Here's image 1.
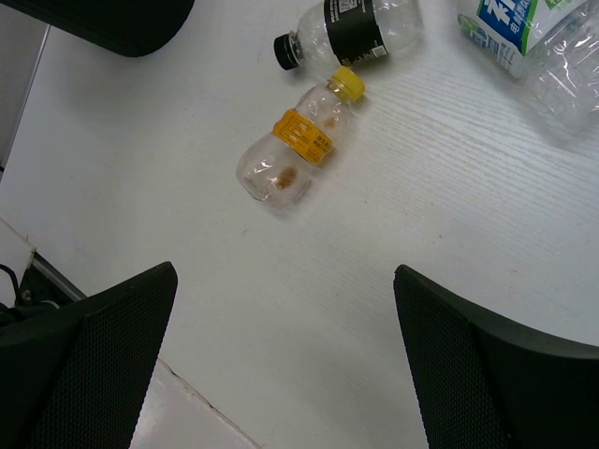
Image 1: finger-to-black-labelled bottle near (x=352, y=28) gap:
252mm
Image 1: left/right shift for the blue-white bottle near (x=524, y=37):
164mm right
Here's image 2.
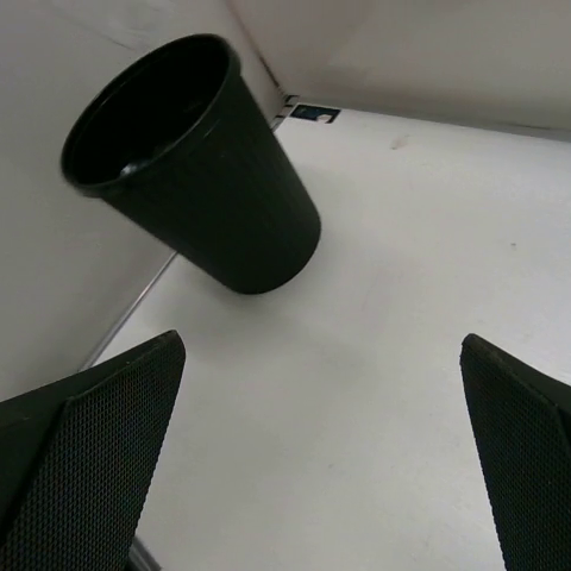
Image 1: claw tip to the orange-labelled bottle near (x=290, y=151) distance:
222mm
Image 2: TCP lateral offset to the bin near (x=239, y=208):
112mm left
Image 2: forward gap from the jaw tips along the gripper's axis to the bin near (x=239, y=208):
331mm
